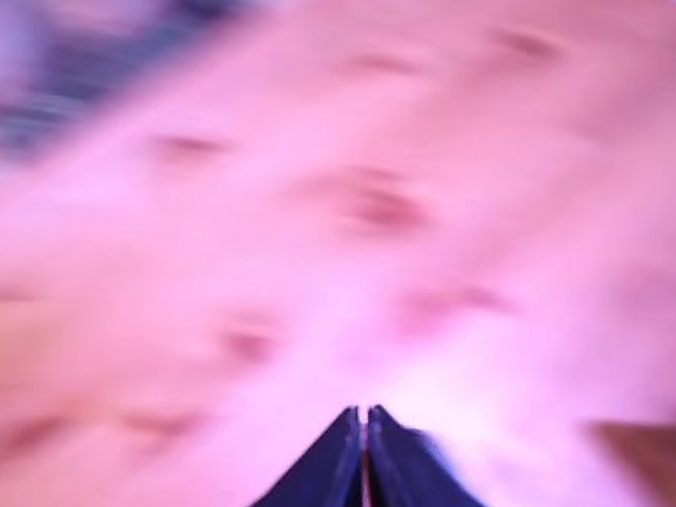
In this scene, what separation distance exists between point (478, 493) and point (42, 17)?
0.349m

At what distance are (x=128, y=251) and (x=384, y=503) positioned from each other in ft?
1.142

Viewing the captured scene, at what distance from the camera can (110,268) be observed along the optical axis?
16.32 inches

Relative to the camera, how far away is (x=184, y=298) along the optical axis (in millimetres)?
405

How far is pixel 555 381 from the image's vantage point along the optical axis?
1.263 ft

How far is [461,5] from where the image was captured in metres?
0.562

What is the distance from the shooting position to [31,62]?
401 millimetres

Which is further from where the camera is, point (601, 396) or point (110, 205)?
point (110, 205)

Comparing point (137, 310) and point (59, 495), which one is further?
point (137, 310)

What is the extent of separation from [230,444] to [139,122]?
0.777ft

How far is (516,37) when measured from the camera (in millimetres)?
544

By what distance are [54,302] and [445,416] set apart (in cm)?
23.0

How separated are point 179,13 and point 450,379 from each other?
293mm

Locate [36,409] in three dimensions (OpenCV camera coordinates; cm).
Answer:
(-15.8, 8.2, 36.5)

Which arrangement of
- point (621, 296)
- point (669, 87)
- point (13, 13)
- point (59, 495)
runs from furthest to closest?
point (669, 87) → point (621, 296) → point (13, 13) → point (59, 495)

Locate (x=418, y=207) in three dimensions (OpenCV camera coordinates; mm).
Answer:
(52, -30, 449)

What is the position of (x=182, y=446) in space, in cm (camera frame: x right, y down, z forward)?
(-8.0, 9.9, 35.7)

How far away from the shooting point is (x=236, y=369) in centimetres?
38.2

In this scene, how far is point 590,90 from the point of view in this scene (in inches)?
20.29

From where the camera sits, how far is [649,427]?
1.221ft

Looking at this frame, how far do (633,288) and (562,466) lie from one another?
125 millimetres

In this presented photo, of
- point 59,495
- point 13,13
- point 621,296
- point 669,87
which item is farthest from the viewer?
point 669,87

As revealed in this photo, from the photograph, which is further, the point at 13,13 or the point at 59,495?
the point at 13,13
